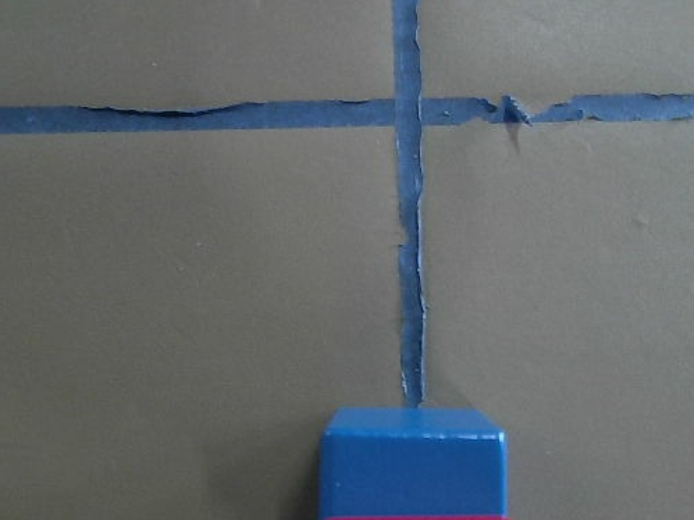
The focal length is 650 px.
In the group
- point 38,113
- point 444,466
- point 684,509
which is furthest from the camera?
point 38,113

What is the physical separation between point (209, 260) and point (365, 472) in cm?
9.7

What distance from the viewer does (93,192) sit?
23.5 cm

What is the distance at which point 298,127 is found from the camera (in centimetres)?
23.4

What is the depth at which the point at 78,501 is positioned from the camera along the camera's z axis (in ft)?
0.735

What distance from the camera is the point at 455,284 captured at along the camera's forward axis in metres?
0.225

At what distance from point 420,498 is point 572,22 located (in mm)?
174

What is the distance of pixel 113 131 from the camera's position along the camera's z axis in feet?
0.778

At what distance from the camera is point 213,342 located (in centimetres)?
22.8

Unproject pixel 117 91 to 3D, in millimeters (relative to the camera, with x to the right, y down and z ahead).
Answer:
(-83, -61, 239)

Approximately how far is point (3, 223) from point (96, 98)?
2.18 inches

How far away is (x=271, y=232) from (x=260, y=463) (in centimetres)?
8.0

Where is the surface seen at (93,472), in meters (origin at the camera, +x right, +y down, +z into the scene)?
(-0.087, 0.073, 0.225)

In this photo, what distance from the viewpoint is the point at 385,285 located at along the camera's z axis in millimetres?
227

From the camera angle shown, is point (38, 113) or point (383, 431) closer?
point (383, 431)

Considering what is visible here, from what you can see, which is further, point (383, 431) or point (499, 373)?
point (499, 373)

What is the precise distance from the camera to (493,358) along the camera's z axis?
0.729ft

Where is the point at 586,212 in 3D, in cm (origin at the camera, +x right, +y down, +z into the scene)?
(8.5, -1.7, 22.6)

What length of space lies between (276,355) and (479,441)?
0.083 meters

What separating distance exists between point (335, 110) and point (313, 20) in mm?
35

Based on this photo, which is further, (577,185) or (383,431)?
(577,185)

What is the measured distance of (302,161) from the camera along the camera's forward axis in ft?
0.763

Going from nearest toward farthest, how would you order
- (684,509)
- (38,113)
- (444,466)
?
(444,466) < (684,509) < (38,113)
